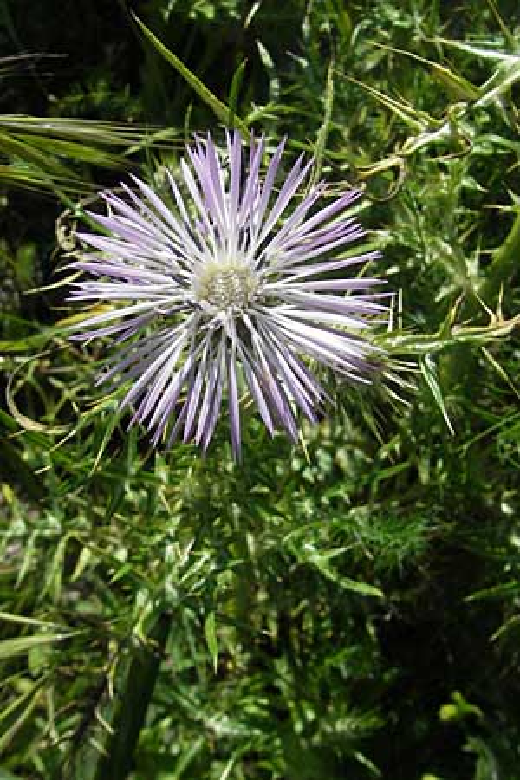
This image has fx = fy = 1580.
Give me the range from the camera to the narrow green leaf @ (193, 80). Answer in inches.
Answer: I'd say 9.4 in.
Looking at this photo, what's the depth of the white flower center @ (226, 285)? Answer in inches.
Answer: Roughly 9.1 in from the viewpoint.
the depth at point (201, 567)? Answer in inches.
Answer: Roughly 10.8 in from the viewpoint.
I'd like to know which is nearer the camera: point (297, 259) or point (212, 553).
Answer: point (297, 259)
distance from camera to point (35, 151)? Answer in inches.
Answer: Approximately 10.0 in.
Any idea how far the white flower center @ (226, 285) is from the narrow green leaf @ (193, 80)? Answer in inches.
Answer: Just about 1.3 in.
